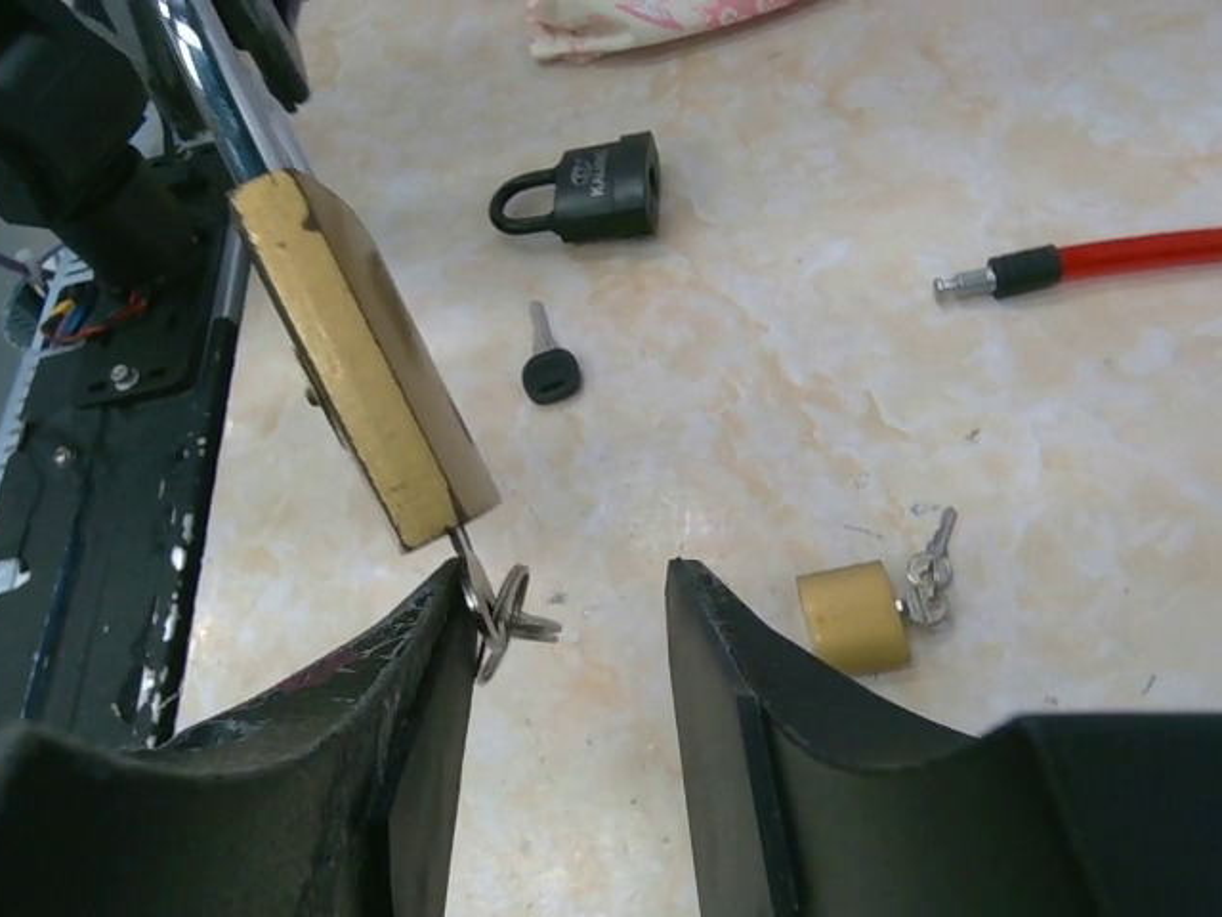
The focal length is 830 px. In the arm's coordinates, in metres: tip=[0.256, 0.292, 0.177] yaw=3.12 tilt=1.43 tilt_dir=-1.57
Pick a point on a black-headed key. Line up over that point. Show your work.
Black-headed key: at (550, 373)
Spot straight below the gripper: (673, 771)
Gap right in the picture: about -0.046 m
Gap up in the picture: about 0.173 m
Picture right, in the arm's axes = (cos(yaw), sin(yaw)) = (cos(3.12), sin(3.12)) = (-1.000, 0.022)
Picture up, in the arm's axes = (-sin(yaw), cos(yaw)) = (-0.022, -1.000)
Move = gap right * picture right + gap up * picture up = -0.046 * (-1.000, 0.022) + 0.173 * (-0.022, -1.000) = (0.042, -0.174) m
Goal = tip + move = (0.256, 0.292) + (0.042, -0.174) = (0.298, 0.118) m
Distance to move = sqrt(0.042^2 + (-0.174)^2) = 0.179 m
Lined up already (within 0.02 m)? 0.179 >= 0.02, so no
